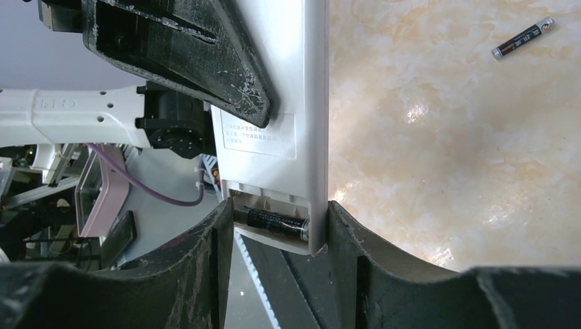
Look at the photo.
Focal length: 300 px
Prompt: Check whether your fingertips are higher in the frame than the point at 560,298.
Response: Yes.

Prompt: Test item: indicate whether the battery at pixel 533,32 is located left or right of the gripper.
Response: Right.

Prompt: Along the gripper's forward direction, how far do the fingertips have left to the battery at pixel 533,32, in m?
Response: Approximately 0.156 metres.

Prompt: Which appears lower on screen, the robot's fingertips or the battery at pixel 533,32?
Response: The robot's fingertips.

